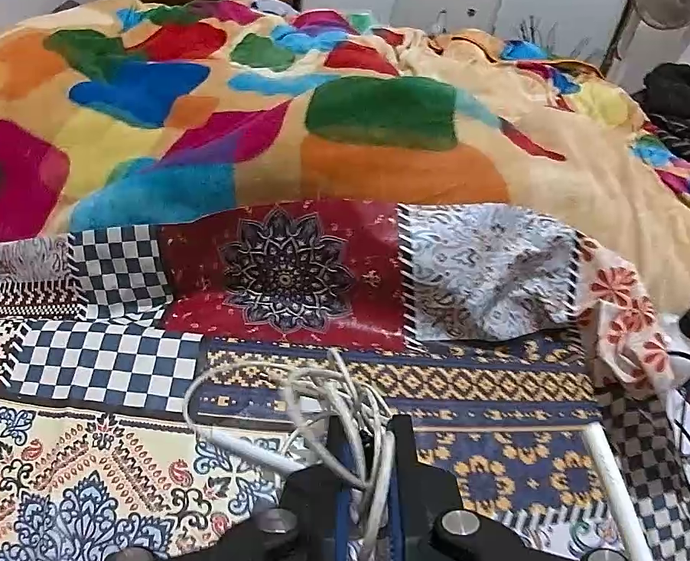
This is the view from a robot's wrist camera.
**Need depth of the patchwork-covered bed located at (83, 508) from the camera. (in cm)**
Approximately 21.7 cm

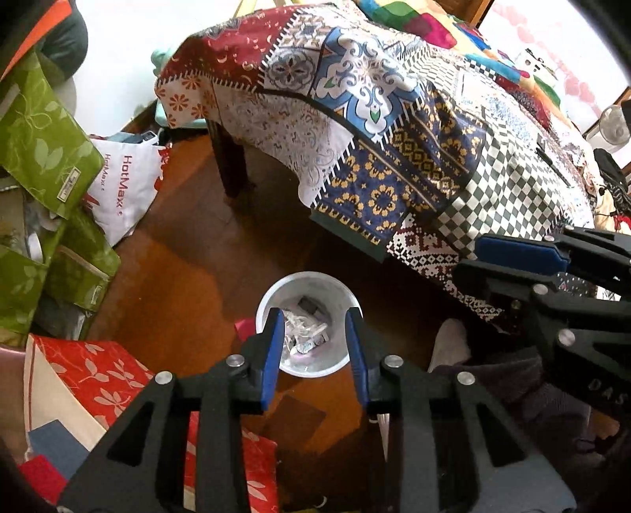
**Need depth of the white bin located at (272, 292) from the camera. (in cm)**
Approximately 40.3 cm

